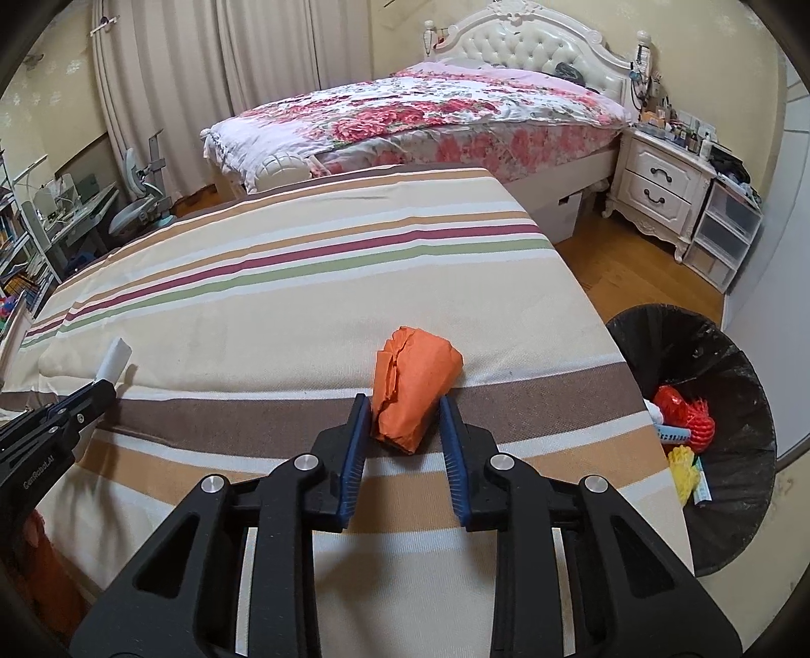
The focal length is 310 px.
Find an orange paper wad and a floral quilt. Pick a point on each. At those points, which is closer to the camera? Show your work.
Orange paper wad: pixel (413, 387), depth ≈ 11.8 cm
Floral quilt: pixel (436, 117), depth ≈ 58.1 cm
Comparison: 11.8 < 58.1
Closer to the camera: orange paper wad
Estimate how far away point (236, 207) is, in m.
0.30
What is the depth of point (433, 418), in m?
0.12
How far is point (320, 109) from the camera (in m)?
0.75
